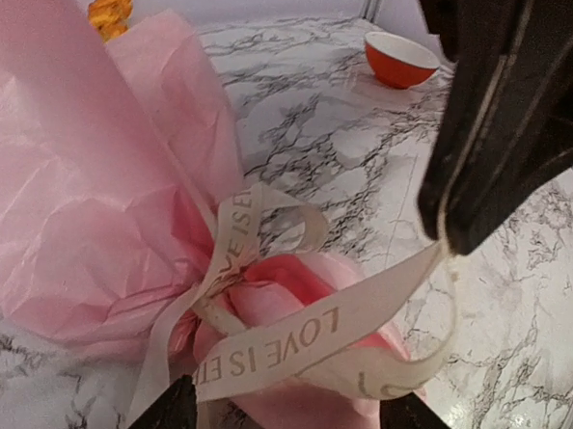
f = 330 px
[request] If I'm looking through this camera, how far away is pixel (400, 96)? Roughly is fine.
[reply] 422mm
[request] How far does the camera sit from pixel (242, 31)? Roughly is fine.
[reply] 501mm
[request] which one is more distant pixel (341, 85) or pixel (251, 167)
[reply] pixel (341, 85)
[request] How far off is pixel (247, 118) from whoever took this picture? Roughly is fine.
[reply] 334mm
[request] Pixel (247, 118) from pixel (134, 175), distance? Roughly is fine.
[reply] 187mm
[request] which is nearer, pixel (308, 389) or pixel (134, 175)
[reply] pixel (308, 389)
